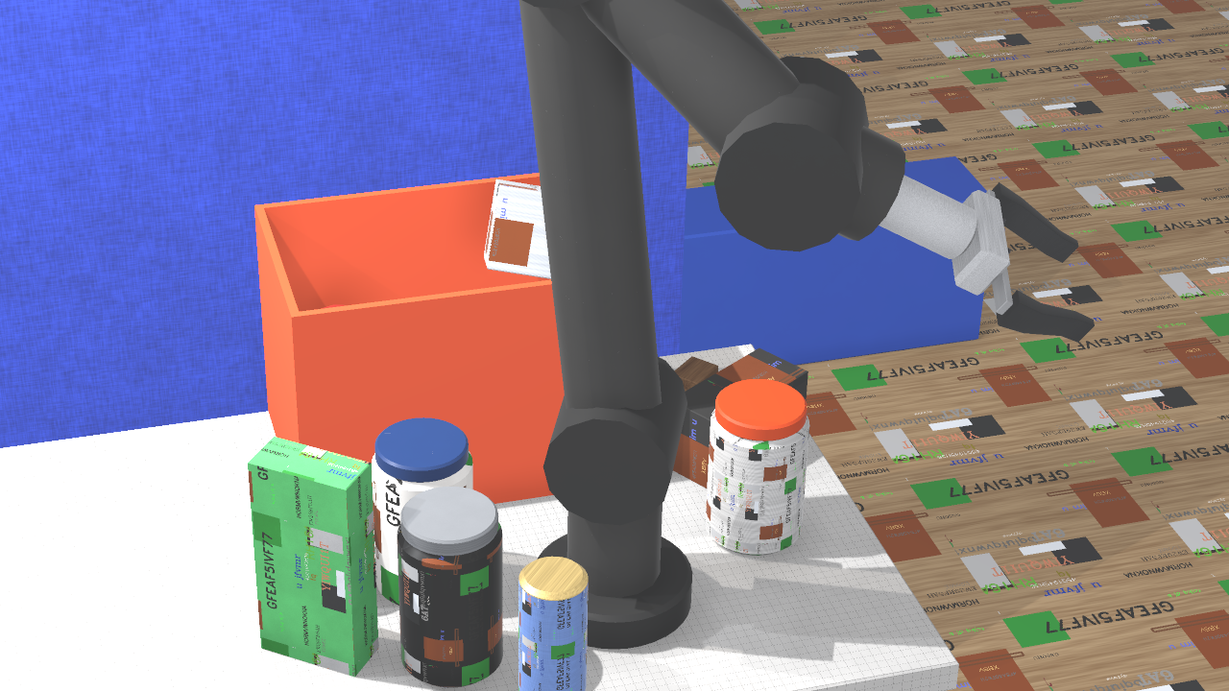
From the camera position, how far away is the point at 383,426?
2.015 m

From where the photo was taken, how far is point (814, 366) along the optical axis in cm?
392.7

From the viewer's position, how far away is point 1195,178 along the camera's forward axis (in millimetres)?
4536

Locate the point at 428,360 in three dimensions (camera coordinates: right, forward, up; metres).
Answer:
(-0.158, 1.993, -0.013)

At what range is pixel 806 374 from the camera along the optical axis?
215.1 centimetres

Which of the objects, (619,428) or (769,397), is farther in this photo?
(769,397)

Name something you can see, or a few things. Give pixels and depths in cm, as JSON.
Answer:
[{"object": "box", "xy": [517, 230], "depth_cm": 202.2}]

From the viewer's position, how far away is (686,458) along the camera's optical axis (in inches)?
83.46

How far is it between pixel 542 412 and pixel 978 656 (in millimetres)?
1410

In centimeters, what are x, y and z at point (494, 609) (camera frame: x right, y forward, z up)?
(-9.5, 185.4, -20.9)

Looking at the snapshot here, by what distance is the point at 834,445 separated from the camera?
12.224 ft

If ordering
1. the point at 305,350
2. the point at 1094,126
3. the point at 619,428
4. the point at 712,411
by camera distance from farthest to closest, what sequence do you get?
the point at 1094,126 → the point at 712,411 → the point at 305,350 → the point at 619,428

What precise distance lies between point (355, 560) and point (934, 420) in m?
2.089

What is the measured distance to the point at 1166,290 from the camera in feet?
13.674

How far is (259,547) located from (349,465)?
109 mm

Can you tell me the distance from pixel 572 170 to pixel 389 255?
46.8cm

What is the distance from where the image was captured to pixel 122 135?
90.48 inches

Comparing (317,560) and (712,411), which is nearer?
(317,560)
